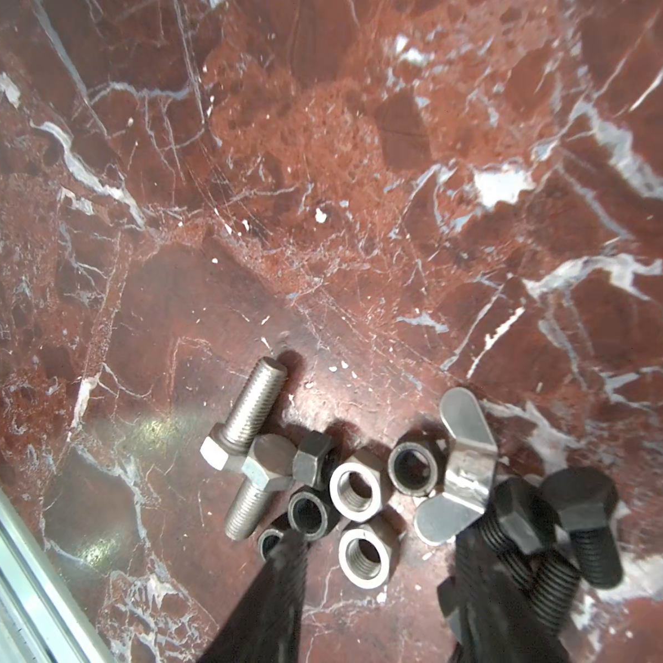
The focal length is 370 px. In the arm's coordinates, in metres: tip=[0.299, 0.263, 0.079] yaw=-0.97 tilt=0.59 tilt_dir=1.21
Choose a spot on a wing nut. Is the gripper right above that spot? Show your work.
Wing nut: at (463, 459)
Going straight down, the gripper lands at: (429, 475)
Gap right in the picture ≈ 0.014 m
Gap up in the picture ≈ 0.008 m
Picture right, in the arm's axes = (cos(yaw), sin(yaw)) = (cos(-0.97), sin(-0.97)) = (0.565, -0.825)
Picture up, in the arm's axes = (-sin(yaw), cos(yaw)) = (0.825, 0.565)
Move = gap right · picture right + gap up · picture up = 0.014 · (0.565, -0.825) + 0.008 · (0.825, 0.565) = (0.015, -0.007) m
Target = tip + move = (0.299, 0.263) + (0.015, -0.007) = (0.314, 0.256) m
Length of the move = √(0.015² + (-0.007)²) = 0.017 m
Lined up (within 0.02 m)? 0.017 < 0.02, so yes
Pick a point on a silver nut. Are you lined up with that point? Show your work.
Silver nut: at (363, 556)
Going straight down, the gripper lands at: (429, 475)
Gap right in the picture ≈ -0.031 m
Gap up in the picture ≈ -0.040 m
Picture right, in the arm's axes = (cos(yaw), sin(yaw)) = (cos(-0.97), sin(-0.97)) = (0.565, -0.825)
Picture up, in the arm's axes = (-sin(yaw), cos(yaw)) = (0.825, 0.565)
Move = gap right · picture right + gap up · picture up = -0.031 · (0.565, -0.825) + (-0.040) · (0.825, 0.565) = (-0.051, 0.003) m
Target = tip + move = (0.299, 0.263) + (-0.051, 0.003) = (0.248, 0.266) m
Length of the move = √((-0.051)² + 0.003²) = 0.051 m
Lined up (within 0.02 m)? 0.051 ≥ 0.02, so no
